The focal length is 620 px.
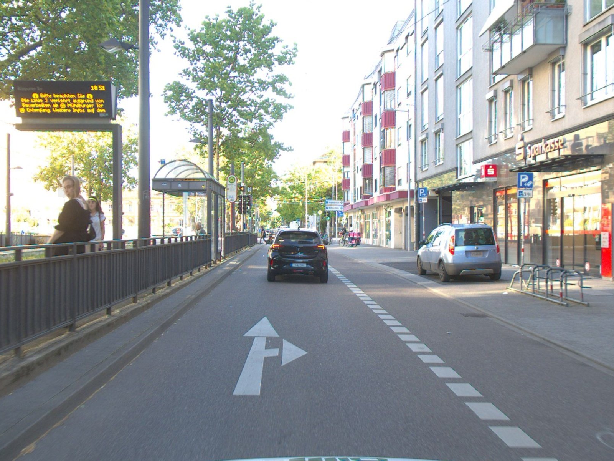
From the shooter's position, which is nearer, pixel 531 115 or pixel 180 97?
pixel 531 115

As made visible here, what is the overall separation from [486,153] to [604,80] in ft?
31.1

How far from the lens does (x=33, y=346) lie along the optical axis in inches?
232

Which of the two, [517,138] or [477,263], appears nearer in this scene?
[477,263]

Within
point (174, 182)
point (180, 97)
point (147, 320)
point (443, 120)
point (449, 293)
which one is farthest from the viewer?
point (443, 120)

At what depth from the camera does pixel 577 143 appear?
18.9 metres

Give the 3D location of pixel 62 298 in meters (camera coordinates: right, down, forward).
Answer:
(-2.61, 0.69, 6.62)

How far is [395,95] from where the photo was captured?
4652cm

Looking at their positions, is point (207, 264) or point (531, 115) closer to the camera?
point (207, 264)

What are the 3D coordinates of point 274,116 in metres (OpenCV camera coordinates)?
(-1.40, -4.70, 26.91)

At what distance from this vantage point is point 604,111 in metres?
17.3

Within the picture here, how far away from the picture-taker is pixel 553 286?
1374 cm

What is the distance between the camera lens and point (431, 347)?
8.11m

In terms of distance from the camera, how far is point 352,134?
71785mm

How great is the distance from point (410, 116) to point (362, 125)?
2286 centimetres

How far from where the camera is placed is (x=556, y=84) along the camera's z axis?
20432 mm

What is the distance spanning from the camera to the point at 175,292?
12.2 m

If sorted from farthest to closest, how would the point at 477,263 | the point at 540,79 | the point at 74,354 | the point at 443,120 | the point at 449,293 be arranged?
the point at 443,120, the point at 540,79, the point at 477,263, the point at 449,293, the point at 74,354

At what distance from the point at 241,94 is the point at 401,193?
15195 mm

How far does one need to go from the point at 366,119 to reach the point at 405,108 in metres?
15.0

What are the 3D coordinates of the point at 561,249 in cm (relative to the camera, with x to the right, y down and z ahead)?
(938, 66, 2289)

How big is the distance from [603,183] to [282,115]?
578 inches

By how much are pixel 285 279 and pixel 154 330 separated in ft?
29.9
